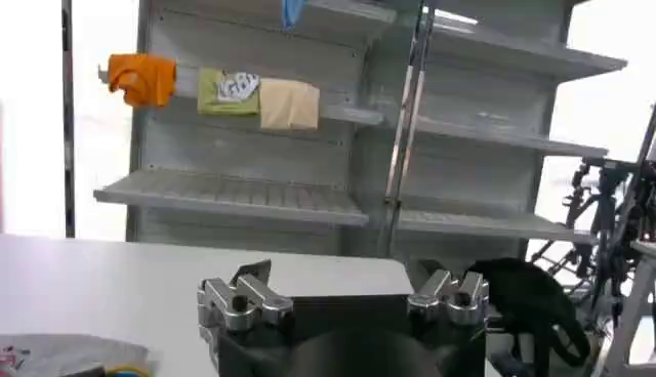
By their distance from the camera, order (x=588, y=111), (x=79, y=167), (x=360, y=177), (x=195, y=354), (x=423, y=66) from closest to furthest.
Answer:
(x=195, y=354) → (x=423, y=66) → (x=360, y=177) → (x=79, y=167) → (x=588, y=111)

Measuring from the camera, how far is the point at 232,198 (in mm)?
1196

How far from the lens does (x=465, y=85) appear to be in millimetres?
1605

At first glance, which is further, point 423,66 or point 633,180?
point 633,180

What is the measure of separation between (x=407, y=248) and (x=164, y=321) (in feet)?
4.556

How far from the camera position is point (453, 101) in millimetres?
1613

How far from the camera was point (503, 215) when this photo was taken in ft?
5.158

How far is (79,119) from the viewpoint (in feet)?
5.080

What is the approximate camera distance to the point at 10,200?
1598 millimetres

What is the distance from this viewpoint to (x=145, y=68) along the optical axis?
1.006 metres

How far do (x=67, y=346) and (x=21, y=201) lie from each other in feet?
5.785

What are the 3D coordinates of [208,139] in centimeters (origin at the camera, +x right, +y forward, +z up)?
(-52.5, 144.1, 23.4)

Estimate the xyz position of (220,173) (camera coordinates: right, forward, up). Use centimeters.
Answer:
(-48.5, 148.0, 9.3)

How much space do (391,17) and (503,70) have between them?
2.516ft

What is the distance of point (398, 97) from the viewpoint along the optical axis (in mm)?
1092

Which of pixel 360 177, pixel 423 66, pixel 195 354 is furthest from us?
pixel 360 177

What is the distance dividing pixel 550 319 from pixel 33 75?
2350 millimetres

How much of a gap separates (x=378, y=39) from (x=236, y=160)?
775 mm

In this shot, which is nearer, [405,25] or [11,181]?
[405,25]

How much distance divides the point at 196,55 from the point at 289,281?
3.981ft

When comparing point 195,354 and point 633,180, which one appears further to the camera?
point 633,180

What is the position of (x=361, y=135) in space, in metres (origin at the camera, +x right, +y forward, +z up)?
(0.125, 1.455, 0.253)

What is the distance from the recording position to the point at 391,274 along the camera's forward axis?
0.627 m
